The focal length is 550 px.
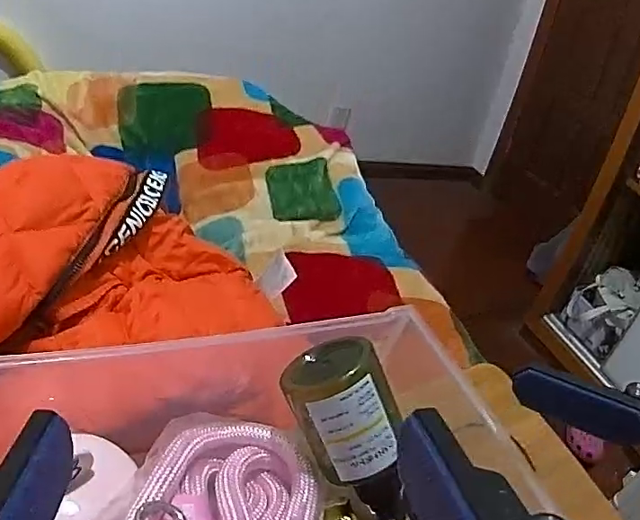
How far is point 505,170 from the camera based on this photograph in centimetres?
245.4

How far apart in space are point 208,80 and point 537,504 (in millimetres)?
894

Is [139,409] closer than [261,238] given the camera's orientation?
Yes

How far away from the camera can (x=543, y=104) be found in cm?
221.5

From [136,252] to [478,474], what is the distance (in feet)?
1.086

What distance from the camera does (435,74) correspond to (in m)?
2.228

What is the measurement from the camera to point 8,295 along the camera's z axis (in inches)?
10.48

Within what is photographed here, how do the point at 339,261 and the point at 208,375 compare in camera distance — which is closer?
the point at 208,375

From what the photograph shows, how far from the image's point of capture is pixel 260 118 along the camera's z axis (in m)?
0.871

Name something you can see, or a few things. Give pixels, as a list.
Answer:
- clear plastic bin (93, 386)

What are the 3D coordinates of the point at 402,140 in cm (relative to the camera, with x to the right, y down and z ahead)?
(36.9, -52.3, 238.0)

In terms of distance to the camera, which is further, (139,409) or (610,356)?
(610,356)

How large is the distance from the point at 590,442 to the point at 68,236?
1372mm

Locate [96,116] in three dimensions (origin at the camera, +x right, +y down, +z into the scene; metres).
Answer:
(-0.365, -0.244, 0.844)

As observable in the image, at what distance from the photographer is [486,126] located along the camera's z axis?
255.4 centimetres

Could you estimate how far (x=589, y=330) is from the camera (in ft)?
4.938

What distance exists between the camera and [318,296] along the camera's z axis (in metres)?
0.645

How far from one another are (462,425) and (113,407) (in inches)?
5.81
